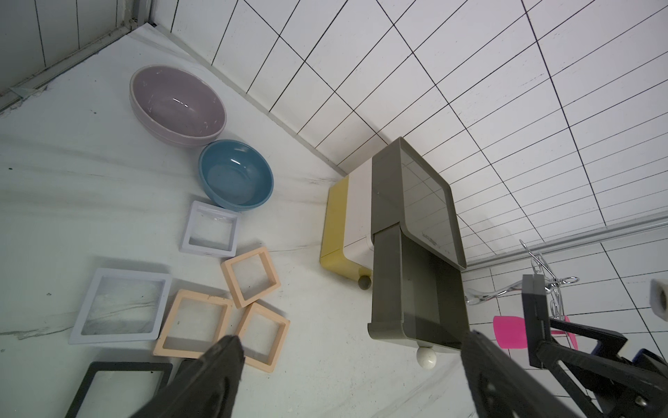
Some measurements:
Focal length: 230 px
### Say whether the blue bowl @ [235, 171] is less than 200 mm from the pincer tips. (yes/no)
no

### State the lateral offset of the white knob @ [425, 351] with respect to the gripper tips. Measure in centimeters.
right by 12.3 cm

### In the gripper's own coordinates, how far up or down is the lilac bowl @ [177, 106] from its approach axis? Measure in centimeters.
up by 5.6 cm

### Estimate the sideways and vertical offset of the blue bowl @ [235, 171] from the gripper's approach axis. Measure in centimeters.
left by 19.5 cm / down by 4.5 cm

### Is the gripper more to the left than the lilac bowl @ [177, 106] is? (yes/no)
no

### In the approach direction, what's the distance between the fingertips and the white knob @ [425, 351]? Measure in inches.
6.4 in

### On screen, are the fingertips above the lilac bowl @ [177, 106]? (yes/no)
no

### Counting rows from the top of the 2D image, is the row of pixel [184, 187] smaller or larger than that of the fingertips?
smaller

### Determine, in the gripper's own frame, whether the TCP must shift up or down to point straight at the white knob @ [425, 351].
down

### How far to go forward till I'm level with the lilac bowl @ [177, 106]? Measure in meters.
0.352 m

